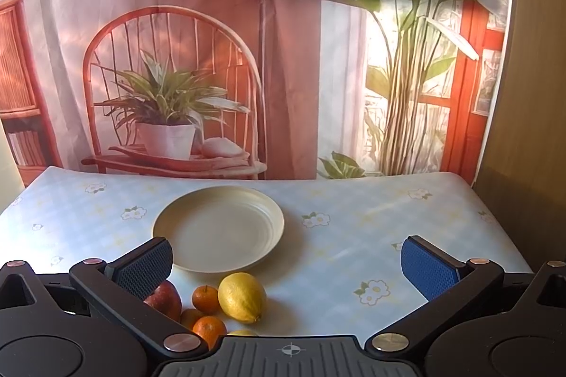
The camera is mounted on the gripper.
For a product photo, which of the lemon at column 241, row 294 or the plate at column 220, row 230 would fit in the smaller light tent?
The lemon
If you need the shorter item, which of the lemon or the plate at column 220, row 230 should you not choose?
The plate
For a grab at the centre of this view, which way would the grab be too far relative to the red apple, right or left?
Right
